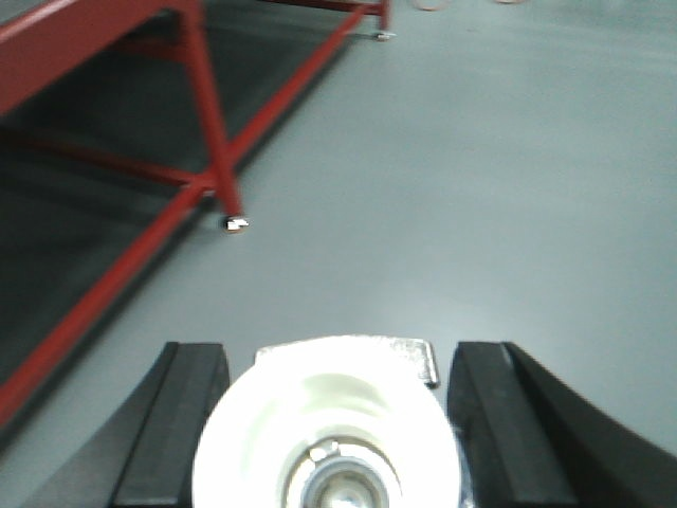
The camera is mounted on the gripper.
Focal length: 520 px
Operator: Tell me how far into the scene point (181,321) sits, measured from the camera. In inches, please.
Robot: 58.5 inches
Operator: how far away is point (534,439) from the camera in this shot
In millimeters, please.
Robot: 102 millimeters
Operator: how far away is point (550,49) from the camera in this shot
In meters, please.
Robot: 2.316 meters
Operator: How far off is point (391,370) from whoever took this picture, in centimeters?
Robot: 14.0 centimeters
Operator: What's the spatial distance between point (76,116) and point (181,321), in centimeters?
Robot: 127.6 centimeters
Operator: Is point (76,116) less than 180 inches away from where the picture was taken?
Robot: yes
